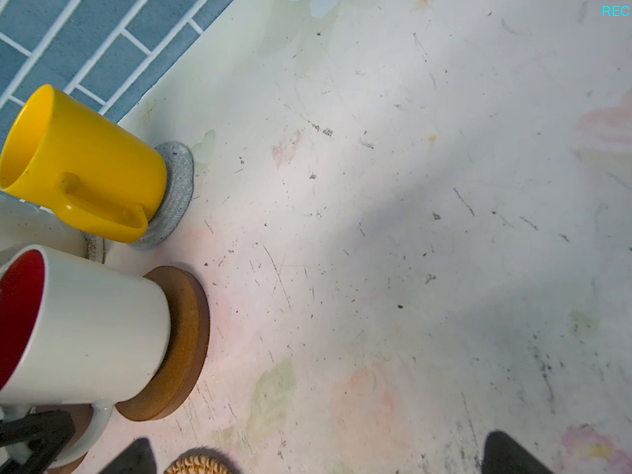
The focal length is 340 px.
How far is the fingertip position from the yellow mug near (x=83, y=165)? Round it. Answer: 10 in
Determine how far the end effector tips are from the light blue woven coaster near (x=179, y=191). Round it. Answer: 10 in
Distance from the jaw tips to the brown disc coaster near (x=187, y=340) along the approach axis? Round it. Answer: 5 in
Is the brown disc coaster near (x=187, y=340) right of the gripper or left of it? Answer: left
